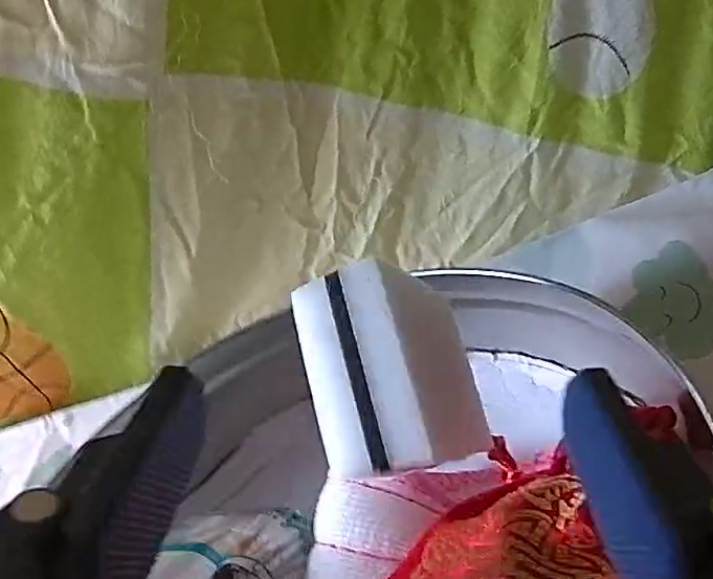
lens-to-spot at pixel 535,412 distance:
23 cm
the spot at pixel 259,238 distance from viewpoint:
36 cm
the spot at pixel 664,560 depth (from camera):
7 cm
3D dist the spot at pixel 535,412 to the spot at pixel 444,533:
9 cm
the spot at pixel 529,124 distance from lens:
31 cm
the spot at pixel 529,124 / the spot at pixel 259,238 distance:
16 cm
measured depth of the spot at pixel 45,127:
30 cm
sensor-to-spot at pixel 444,533 distance:
15 cm
